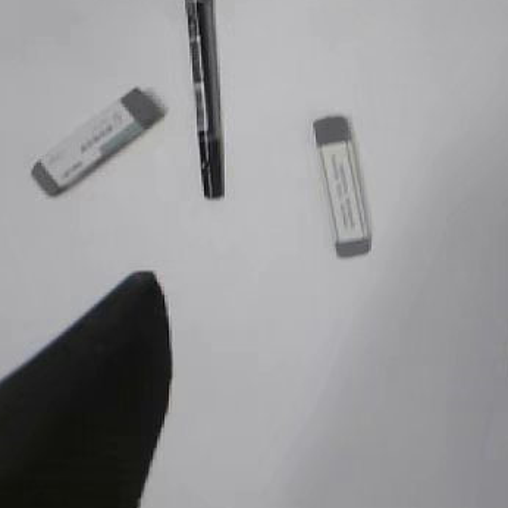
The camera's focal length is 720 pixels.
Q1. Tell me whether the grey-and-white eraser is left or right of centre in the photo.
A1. right

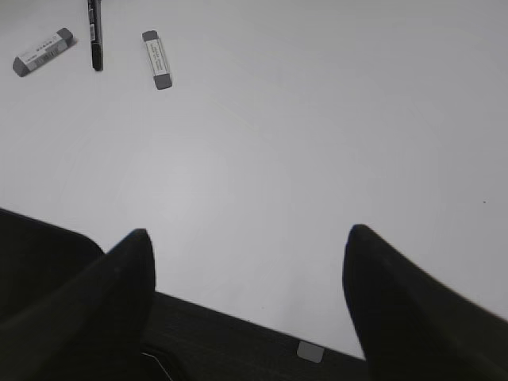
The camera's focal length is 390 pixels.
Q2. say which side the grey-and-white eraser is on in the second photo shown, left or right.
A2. left

